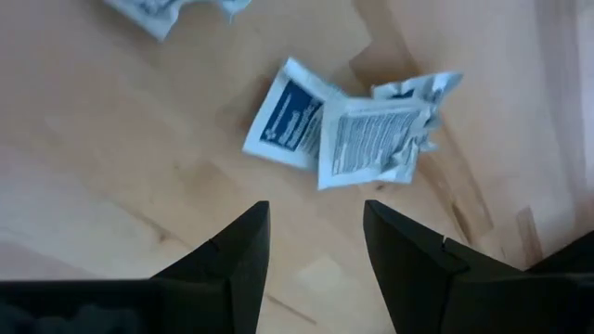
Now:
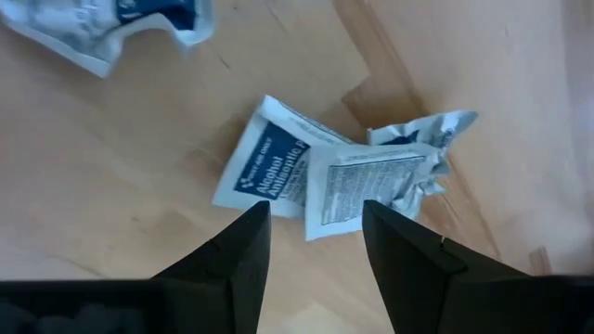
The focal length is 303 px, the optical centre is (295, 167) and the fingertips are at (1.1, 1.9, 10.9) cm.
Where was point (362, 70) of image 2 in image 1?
[365, 38]
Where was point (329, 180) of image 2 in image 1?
[339, 131]
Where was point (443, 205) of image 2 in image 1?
[435, 161]
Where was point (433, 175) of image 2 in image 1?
[426, 130]
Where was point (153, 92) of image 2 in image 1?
[199, 52]
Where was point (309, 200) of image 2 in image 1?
[322, 150]
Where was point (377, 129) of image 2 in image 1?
[379, 86]
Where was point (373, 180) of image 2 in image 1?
[375, 133]
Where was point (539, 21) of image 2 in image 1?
out of view
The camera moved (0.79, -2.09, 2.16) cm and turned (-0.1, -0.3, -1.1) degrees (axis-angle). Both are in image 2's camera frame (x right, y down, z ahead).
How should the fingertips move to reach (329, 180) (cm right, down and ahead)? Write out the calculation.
Match in image 1: (339, 131)
Lens distortion: small
Without the rotation = (339, 131) rotated by (0.1, 0.3, 1.1) degrees = (341, 131)
Disparity in y = 131 − 180 = -49 px
Pixels from centre = 131 − 167 = -36 px
Depth = (focal length × move down − pixels from centre × move ahead) ÷ disparity = (303 × (-2.09) − (-36) × 2.16) ÷ (-49) = (-633.27 − (-77.76)) ÷ (-49) = -555.51 ÷ (-49) = 11.3 cm
Right of the camera = (x − centre x) × depth ÷ focal length = (329 − 295) × 11.3 ÷ 303 = 1.3 cm
Down from the camera = (y − centre y) × depth ÷ focal length = (180 − 167) × 11.3 ÷ 303 = 0.5 cm
Offset = (right, down, depth) − fingertips = (1.3, 0.5, 11.3) − (1.1, 1.9, 10.9) = (0.2, -1.4, 0.4) cm
Is that point where the fingertips would close? maybe
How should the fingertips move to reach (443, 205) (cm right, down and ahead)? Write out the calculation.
Match in image 1: (435, 161)
Lens distortion: small
Without the rotation = (435, 161) rotated by (0.1, 0.3, 1.1) degrees = (437, 163)
Disparity in y = 163 − 205 = -42 px
Pixels from centre = 163 − 167 = -4 px
Depth = (focal length × move down − pixels from centre × move ahead) ÷ disparity = (303 × (-2.09) − (-4) × 2.16) ÷ (-42) = (-633.27 − (-8.64)) ÷ (-42) = -624.63 ÷ (-42) = 14.9 cm
Right of the camera = (x − centre x) × depth ÷ focal length = (443 − 295) × 14.9 ÷ 303 = 7.3 cm
Down from the camera = (y − centre y) × depth ÷ focal length = (205 − 167) × 14.9 ÷ 303 = 1.9 cm
Offset = (right, down, depth) − fingertips = (7.3, 1.9, 14.9) − (1.1, 1.9, 10.9) = (6.2, 0.0, 4.0) cm
Is that point where the fingertips would close? no
